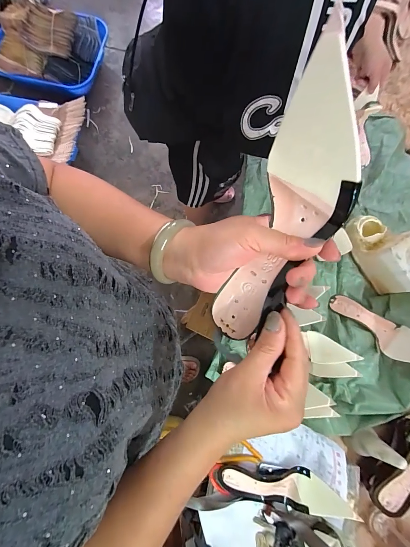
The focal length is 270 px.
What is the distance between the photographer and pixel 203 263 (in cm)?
24.0

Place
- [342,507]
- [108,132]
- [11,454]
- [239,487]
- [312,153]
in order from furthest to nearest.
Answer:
[108,132], [239,487], [342,507], [312,153], [11,454]

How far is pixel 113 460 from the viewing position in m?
0.181

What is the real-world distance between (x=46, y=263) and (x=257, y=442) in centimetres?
60.4

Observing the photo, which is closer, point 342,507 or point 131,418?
point 131,418

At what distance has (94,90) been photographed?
1618mm

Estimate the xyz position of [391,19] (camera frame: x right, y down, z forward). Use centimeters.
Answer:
(54.4, -74.7, 80.9)

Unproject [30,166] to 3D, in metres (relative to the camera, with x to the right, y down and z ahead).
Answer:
(-0.182, -0.111, 0.267)

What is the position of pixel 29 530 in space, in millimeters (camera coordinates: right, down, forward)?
(-90, 130, 133)

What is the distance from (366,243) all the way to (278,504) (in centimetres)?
61.5

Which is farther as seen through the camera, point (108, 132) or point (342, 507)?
point (108, 132)

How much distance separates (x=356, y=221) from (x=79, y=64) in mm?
1686

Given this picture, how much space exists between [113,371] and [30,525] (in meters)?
0.096

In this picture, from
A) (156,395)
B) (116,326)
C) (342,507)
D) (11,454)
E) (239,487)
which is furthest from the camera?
(239,487)

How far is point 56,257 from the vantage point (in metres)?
0.184

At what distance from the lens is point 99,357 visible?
0.664 feet

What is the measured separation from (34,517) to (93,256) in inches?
6.38

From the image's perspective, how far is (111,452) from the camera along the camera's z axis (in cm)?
17.9

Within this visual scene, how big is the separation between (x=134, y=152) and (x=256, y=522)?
1670 mm

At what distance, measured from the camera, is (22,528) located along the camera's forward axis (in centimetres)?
13.1

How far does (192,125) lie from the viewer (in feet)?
1.976

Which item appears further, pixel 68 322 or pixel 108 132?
pixel 108 132

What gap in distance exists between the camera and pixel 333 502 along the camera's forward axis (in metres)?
0.508
